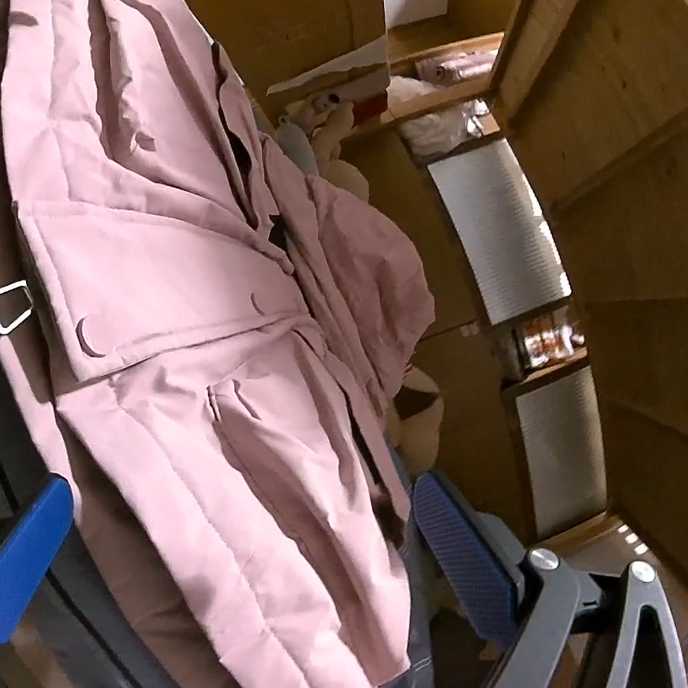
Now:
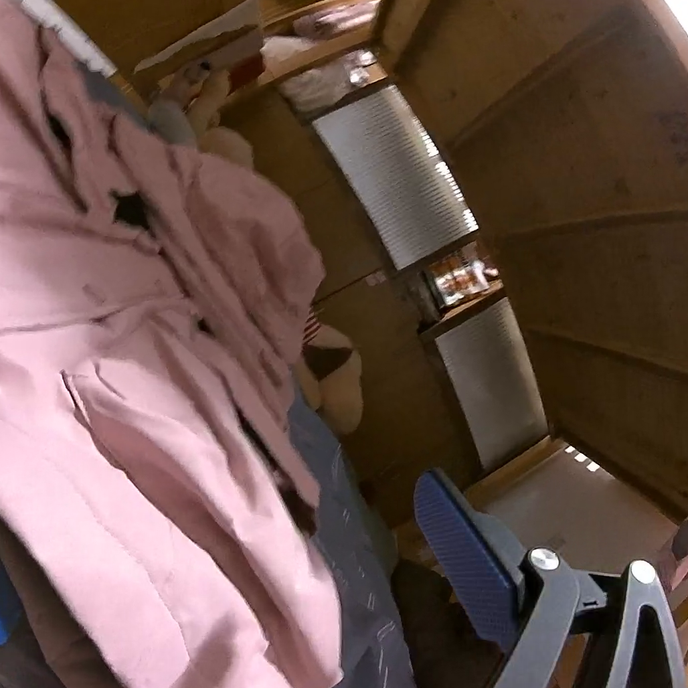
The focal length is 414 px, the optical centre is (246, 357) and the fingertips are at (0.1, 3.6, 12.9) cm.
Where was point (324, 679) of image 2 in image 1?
[393, 665]
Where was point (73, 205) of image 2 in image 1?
[245, 219]
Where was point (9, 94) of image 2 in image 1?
[201, 109]
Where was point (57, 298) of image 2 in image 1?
[239, 300]
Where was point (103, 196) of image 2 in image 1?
[265, 215]
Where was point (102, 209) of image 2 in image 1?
[264, 227]
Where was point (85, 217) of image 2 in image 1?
[254, 231]
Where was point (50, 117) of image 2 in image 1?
[229, 135]
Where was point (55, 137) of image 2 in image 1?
[233, 155]
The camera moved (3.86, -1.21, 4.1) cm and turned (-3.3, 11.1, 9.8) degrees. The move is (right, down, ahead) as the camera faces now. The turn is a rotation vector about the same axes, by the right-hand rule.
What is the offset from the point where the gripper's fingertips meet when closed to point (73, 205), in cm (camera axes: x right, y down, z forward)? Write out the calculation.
In image 1: (245, 219)
Lens distortion: too large to triangulate
Depth ≈ 24.3 cm
Right of the camera ≈ -11.4 cm
Down from the camera ≈ -10.1 cm
From the fingertips = (right, down, depth) − fingertips = (-11.4, -10.1, 24.3) − (0.1, 3.6, 12.9) = (-11.5, -13.7, 11.4) cm
Between the fingers? no
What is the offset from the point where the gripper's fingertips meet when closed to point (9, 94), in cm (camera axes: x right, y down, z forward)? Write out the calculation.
In image 1: (201, 109)
Lens distortion: too large to triangulate
Depth ≈ 18.2 cm
Right of the camera ≈ -14.4 cm
Down from the camera ≈ -16.0 cm
From the fingertips = (right, down, depth) − fingertips = (-14.4, -16.0, 18.2) − (0.1, 3.6, 12.9) = (-14.5, -19.6, 5.3) cm
Between the fingers? no
